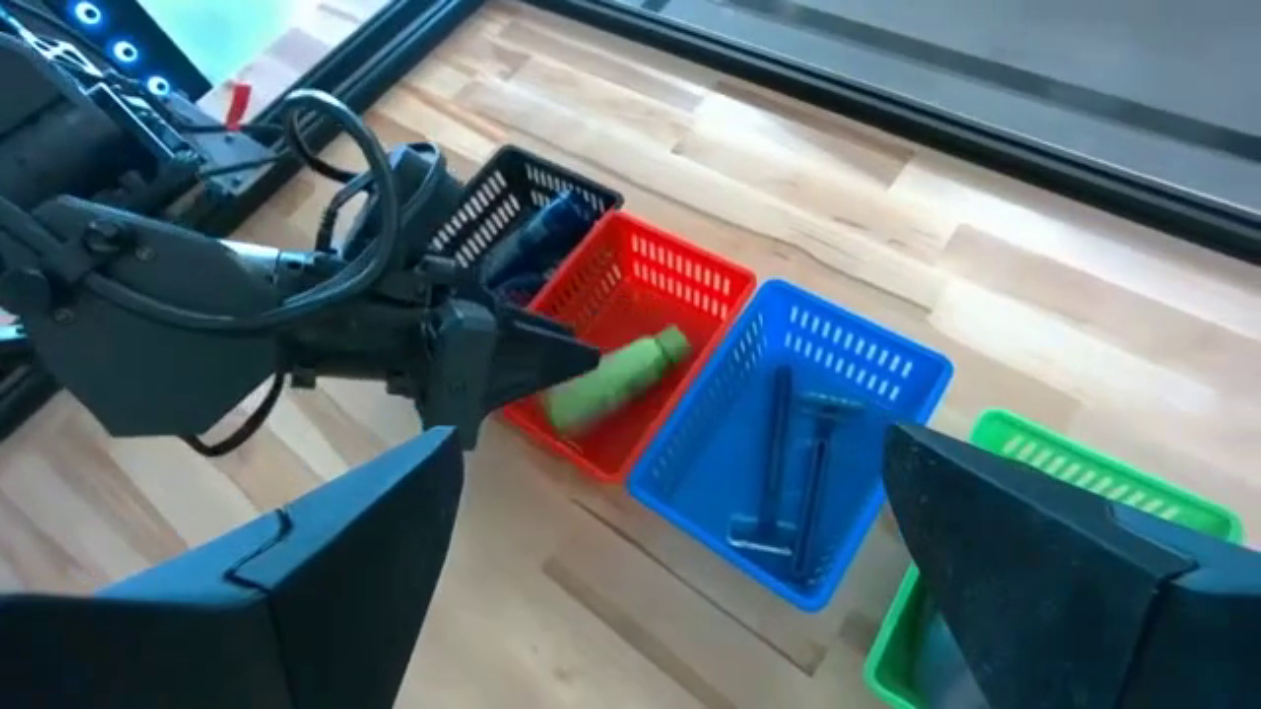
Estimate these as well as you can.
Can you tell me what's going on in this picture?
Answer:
A dark robot arm reaches over a row of coloured plastic baskets holding various items on a wooden surface, with another gripper's dark jaws in the foreground.
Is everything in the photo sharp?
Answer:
No, the image is a bit soft, and the bottle near the robot arm looks blurred.
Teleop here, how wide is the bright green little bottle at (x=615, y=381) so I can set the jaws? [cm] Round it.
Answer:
approx. 3cm
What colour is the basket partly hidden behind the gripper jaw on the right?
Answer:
Bright green
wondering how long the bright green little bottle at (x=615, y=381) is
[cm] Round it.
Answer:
approx. 10cm
